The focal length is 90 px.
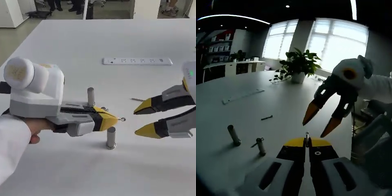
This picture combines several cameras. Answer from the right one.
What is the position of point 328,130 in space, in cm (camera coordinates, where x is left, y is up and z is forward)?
(-6.5, -6.1, 14.6)

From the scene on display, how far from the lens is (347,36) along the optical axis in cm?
162.7

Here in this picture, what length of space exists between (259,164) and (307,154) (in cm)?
13.9

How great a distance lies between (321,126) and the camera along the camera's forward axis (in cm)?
33.2

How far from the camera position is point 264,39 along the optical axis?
11.391ft

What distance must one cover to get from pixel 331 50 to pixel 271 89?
2257 mm

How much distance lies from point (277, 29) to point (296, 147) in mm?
4315

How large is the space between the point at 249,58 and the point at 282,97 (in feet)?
17.53

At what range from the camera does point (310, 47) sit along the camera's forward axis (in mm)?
2350

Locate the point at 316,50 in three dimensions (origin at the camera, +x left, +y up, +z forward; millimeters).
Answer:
(-638, 1455, 2258)

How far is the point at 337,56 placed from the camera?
1965 mm

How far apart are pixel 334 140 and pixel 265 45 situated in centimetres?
452.0

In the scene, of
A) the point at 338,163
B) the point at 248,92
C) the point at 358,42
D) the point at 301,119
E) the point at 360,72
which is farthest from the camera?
the point at 358,42

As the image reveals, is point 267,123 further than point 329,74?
No

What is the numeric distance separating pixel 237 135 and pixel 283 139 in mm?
153

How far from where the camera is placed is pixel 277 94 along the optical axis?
551 mm

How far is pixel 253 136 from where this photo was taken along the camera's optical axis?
23.3 cm

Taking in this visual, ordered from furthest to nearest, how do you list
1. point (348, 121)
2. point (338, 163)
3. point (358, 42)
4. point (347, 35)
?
point (347, 35)
point (358, 42)
point (348, 121)
point (338, 163)

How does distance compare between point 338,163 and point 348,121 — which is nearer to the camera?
point 338,163

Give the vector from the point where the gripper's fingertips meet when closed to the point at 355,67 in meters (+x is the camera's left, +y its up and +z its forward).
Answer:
(-0.094, 0.119, 0.014)

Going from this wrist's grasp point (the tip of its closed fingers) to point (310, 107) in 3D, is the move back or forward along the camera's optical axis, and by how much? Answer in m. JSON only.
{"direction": "forward", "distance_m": 0.061}

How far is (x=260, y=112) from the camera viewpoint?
1.163 ft

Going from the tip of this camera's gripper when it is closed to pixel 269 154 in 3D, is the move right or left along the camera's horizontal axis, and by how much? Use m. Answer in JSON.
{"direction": "left", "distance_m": 0.090}

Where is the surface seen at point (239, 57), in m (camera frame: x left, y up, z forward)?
(2.146, 1.550, 2.567)

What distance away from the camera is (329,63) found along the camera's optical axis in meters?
2.15

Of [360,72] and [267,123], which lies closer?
[360,72]

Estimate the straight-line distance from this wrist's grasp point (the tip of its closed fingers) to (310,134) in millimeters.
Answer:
189
